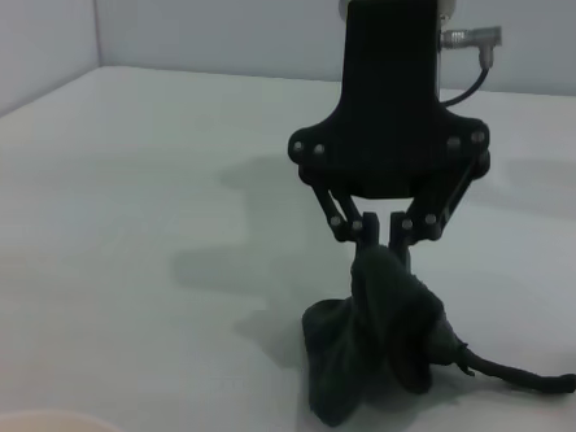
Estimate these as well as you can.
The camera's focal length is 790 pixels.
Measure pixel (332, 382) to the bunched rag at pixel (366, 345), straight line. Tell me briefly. About 2.2cm apart.
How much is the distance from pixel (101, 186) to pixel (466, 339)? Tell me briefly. Close to 31.1cm.
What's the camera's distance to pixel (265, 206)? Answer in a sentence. I'd say 57.8cm.
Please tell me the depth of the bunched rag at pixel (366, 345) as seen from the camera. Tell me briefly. Around 35.4cm.
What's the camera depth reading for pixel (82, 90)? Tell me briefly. Around 84.2cm.
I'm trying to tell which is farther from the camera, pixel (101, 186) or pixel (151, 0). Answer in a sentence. Pixel (151, 0) lies farther out.
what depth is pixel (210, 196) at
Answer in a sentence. That's 59.3cm.
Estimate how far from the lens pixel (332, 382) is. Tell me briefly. Around 35.0cm.
